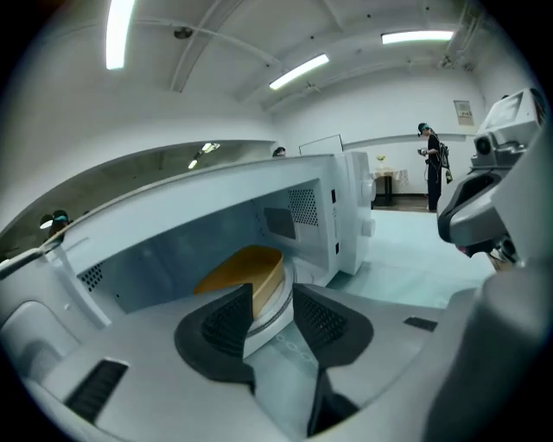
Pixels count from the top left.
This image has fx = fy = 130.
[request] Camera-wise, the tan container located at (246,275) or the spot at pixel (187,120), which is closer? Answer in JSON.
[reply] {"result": "tan container located at (246,275)"}
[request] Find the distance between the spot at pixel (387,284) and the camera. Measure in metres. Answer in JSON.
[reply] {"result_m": 0.204}
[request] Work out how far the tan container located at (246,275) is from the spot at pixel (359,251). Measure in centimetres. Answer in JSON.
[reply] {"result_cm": 24.2}
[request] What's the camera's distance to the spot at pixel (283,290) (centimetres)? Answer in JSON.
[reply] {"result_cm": 22.0}
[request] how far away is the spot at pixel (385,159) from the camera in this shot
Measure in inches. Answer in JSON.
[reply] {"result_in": 87.7}
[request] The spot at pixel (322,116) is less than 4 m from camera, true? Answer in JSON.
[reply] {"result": true}
